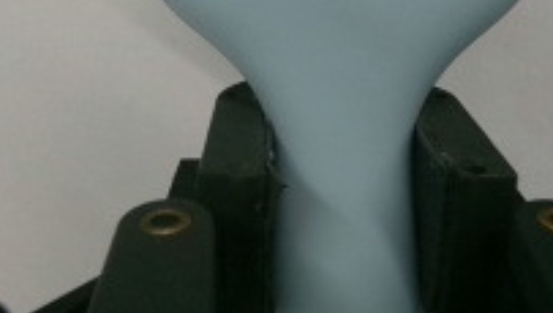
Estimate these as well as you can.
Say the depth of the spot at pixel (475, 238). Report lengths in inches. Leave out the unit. 3.0
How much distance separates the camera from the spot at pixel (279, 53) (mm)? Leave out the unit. 78
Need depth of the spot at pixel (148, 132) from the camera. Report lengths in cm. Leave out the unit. 25.4
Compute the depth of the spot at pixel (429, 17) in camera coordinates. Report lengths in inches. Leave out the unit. 3.0
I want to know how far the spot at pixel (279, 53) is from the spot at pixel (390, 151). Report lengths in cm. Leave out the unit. 2.1
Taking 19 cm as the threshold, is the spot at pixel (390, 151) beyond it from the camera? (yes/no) no
